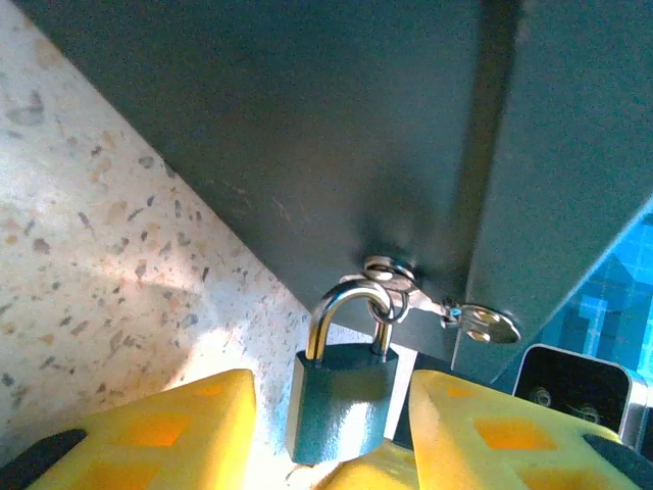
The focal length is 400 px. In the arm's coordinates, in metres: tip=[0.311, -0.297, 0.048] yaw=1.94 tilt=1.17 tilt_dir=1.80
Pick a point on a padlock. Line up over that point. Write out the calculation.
Padlock: pixel (342, 398)
Spot straight below the gripper: (331, 390)
Offset right in the picture: about -0.003 m
Offset up in the picture: about 0.003 m
Picture right, in the arm's axes = (cos(yaw), sin(yaw)) = (cos(1.94), sin(1.94)) = (-0.361, 0.933)
Picture up, in the arm's axes = (-sin(yaw), cos(yaw)) = (-0.933, -0.361)
Move = offset right * picture right + offset up * picture up = -0.003 * (-0.361, 0.933) + 0.003 * (-0.933, -0.361) = (-0.002, -0.004) m
Goal = tip + move = (0.311, -0.297) + (-0.002, -0.004) = (0.309, -0.301) m
Length of the move = sqrt((-0.002)^2 + (-0.004)^2) = 0.004 m
Already lined up (within 0.02 m)? 0.004 < 0.02, so yes
